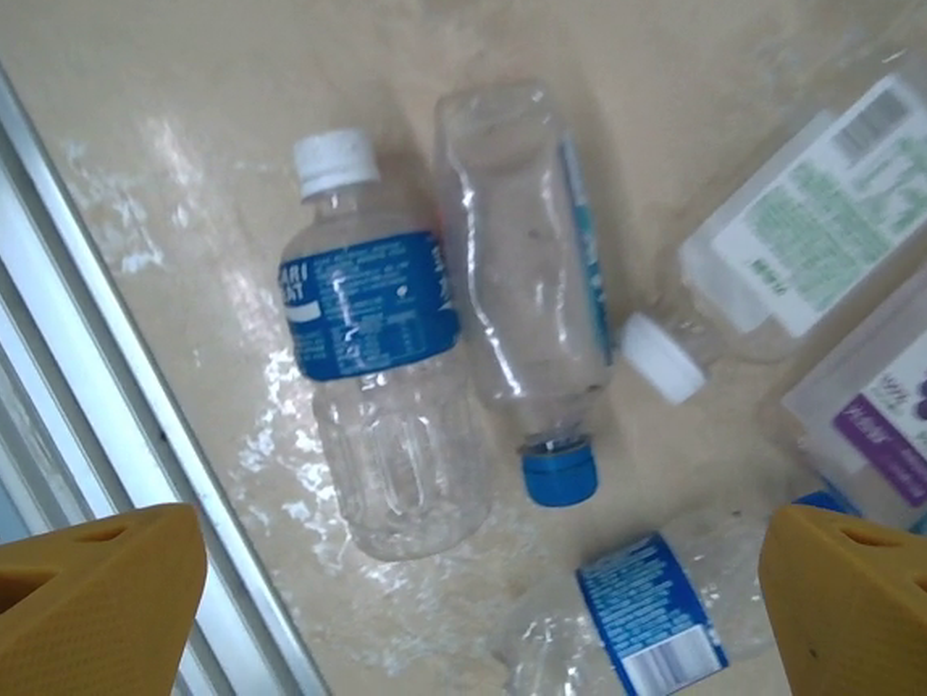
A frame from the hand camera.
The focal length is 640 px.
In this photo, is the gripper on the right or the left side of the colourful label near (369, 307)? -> right
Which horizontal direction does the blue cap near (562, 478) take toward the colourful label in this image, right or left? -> left
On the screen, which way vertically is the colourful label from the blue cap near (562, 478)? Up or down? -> up
